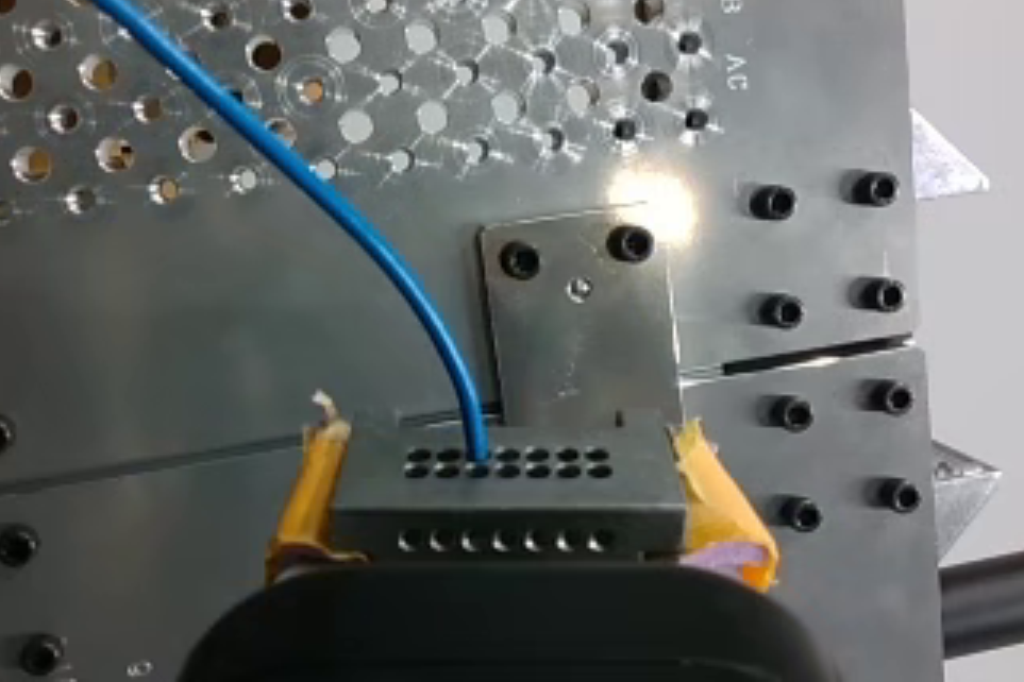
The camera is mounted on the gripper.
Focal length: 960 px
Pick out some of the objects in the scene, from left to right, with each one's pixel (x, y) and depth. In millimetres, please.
1. black screw: [518, 259]; 253 mm
2. black screw: [626, 243]; 252 mm
3. black screw: [776, 202]; 264 mm
4. black screw: [789, 412]; 270 mm
5. black screw: [802, 514]; 278 mm
6. metal plate: [866, 581]; 286 mm
7. black screw: [878, 189]; 268 mm
8. black screw: [885, 294]; 271 mm
9. black screw: [894, 399]; 277 mm
10. black screw: [897, 495]; 281 mm

